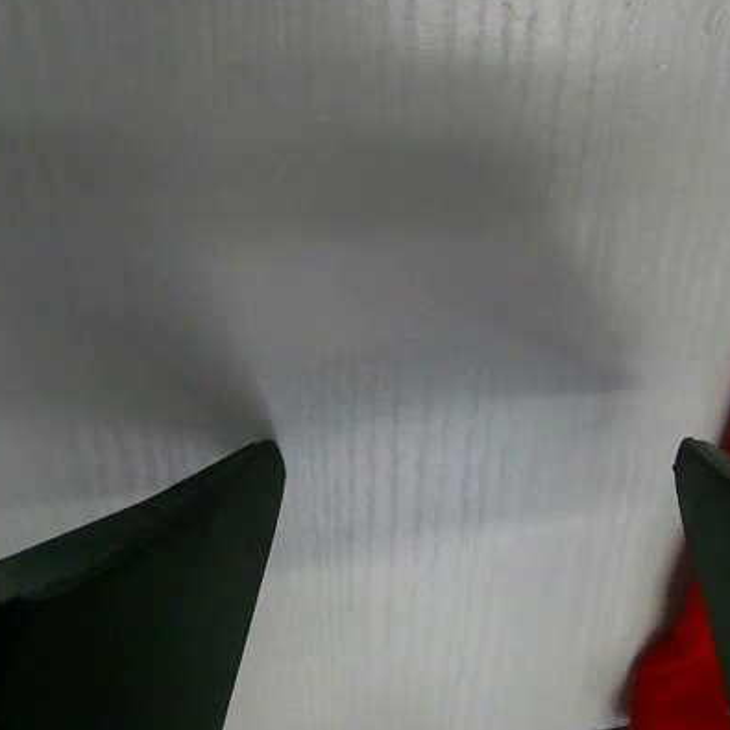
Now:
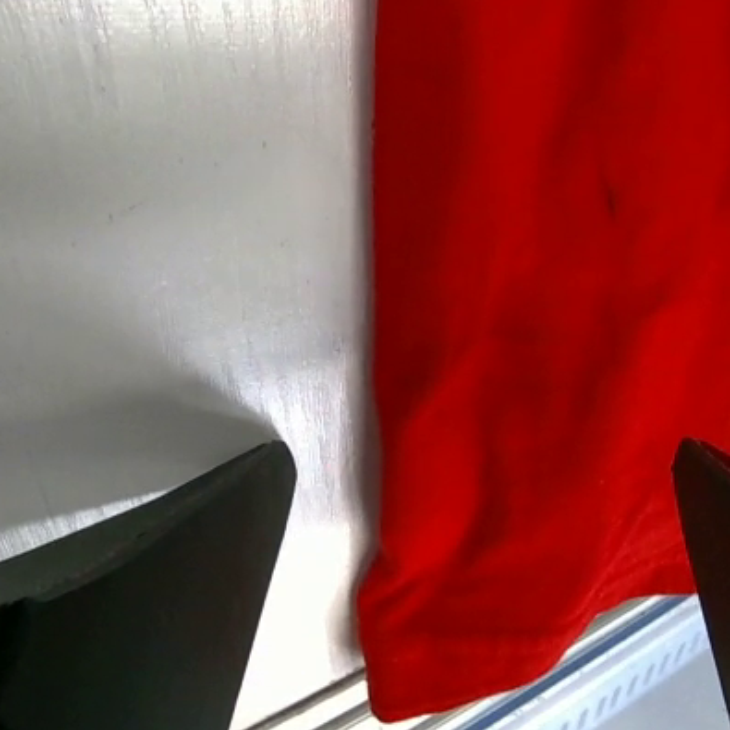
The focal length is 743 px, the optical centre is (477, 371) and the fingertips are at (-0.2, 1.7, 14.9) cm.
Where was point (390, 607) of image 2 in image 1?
[665, 683]
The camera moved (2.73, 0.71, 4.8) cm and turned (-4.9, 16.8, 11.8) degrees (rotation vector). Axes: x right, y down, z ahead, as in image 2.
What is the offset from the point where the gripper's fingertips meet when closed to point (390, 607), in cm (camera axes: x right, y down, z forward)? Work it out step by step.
Match in image 1: (665, 683)
Lens distortion: small
With the camera's turn undone = (665, 683) rotated by (4.9, -16.8, -11.8) degrees = (492, 580)
Parallax in x = 492 - 390 = 102 px
Pixels from centre = 492 - 477 = 15 px
Depth = (focal length × move right - pixels from centre × move ahead) / parallax = (743 × 2.73 - 15 × 4.8) / 102 = (2028.39 - 72) / 102 = 1956.39 / 102 = 19.2 cm
Right of the camera = (x - centre x) × depth / focal length = (390 - 477) × 19.2 / 743 = -2.2 cm
Down from the camera = (y - centre y) × depth / focal length = (607 - 371) × 19.2 / 743 = 6.1 cm
Offset = (right, down, depth) - fingertips = (-2.2, 6.1, 19.2) - (-0.2, 1.7, 14.9) = (-2.0, 4.4, 4.3) cm
Between the fingers? no
